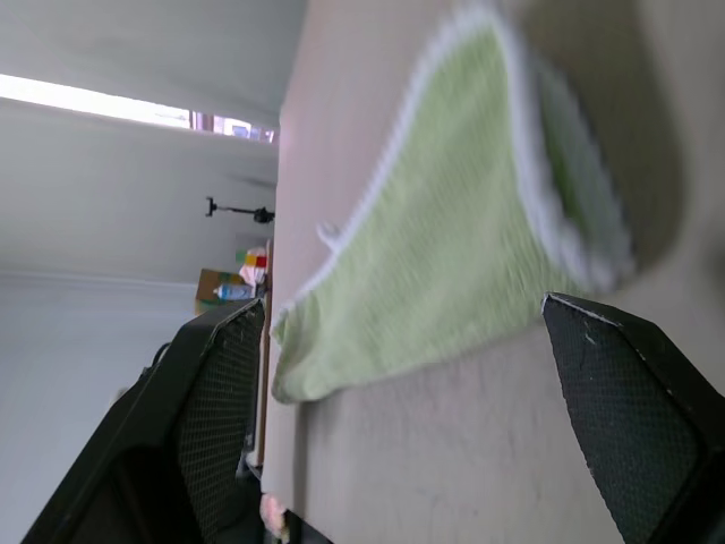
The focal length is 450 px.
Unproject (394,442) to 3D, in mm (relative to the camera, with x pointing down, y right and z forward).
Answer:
(101, 21, 261)

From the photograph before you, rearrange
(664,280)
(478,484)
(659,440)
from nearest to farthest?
(659,440)
(664,280)
(478,484)

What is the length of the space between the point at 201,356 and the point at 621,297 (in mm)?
103

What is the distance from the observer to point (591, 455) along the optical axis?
8.1 cm

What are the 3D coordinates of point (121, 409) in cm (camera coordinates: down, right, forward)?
(1.9, -3.3, 6.1)

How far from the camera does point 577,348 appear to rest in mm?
86

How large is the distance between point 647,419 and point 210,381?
0.217ft

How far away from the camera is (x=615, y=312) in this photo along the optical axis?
0.080 m

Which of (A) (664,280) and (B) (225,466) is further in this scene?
(A) (664,280)

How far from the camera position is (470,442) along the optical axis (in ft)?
0.610

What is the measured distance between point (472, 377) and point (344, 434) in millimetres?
201

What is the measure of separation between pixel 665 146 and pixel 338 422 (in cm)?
32.2

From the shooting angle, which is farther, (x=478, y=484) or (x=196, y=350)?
(x=478, y=484)

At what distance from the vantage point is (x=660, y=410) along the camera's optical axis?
0.207 ft

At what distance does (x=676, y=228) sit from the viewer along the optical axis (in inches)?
4.13

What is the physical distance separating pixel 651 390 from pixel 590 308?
0.072 ft

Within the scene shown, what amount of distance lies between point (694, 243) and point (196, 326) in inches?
4.27

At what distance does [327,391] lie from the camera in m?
0.394

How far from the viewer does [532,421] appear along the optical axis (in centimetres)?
14.8

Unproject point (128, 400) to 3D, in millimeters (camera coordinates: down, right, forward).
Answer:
(18, -32, 62)

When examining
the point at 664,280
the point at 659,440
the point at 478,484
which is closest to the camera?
the point at 659,440

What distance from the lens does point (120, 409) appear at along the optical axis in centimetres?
6.1
